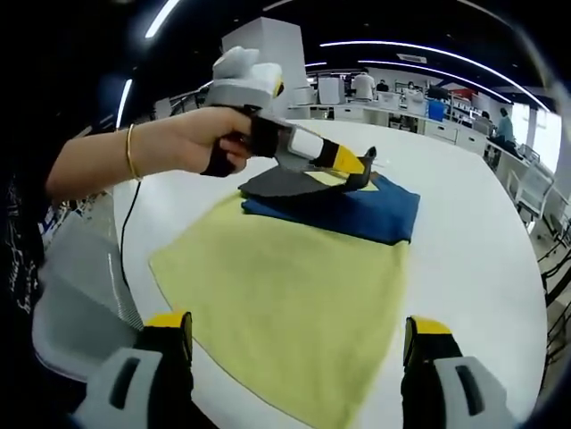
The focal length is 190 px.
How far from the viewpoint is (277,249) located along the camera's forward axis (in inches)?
9.91

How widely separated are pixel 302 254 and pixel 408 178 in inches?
12.83

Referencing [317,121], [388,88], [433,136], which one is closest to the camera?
[317,121]

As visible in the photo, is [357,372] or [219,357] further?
[219,357]

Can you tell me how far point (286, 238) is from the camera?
267mm

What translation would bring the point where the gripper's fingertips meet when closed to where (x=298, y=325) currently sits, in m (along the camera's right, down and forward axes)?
(-0.007, 0.040, 0.042)

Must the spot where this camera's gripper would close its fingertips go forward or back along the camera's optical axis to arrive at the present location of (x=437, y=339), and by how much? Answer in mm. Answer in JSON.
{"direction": "back", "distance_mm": 66}

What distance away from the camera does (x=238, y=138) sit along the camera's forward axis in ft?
0.53

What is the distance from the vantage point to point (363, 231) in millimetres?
255

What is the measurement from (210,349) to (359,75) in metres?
4.79

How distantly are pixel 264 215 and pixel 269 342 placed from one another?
0.679 feet

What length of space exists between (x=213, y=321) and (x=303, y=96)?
2764mm

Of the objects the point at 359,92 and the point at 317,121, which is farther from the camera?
the point at 359,92

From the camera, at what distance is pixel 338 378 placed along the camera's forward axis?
123 mm

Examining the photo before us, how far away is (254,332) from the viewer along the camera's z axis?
0.550ft

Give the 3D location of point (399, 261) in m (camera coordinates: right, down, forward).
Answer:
(0.130, 0.039, 0.205)

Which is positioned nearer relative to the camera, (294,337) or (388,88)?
(294,337)

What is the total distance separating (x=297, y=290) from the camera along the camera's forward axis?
202mm

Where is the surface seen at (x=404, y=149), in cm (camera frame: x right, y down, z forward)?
(38.2, -27.8, 53.0)

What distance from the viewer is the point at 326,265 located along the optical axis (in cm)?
22.3

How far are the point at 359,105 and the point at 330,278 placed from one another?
99.06 inches

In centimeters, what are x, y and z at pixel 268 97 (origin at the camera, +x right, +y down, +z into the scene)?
(-2.4, -11.8, 13.8)

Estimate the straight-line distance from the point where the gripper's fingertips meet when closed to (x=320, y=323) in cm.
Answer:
5.7

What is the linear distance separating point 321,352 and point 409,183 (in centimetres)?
37.8

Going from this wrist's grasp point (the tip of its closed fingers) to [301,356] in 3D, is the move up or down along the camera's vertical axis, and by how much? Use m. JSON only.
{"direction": "down", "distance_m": 0.061}

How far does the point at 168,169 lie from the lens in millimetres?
139

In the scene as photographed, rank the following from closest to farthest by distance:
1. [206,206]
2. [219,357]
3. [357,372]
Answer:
1. [357,372]
2. [219,357]
3. [206,206]
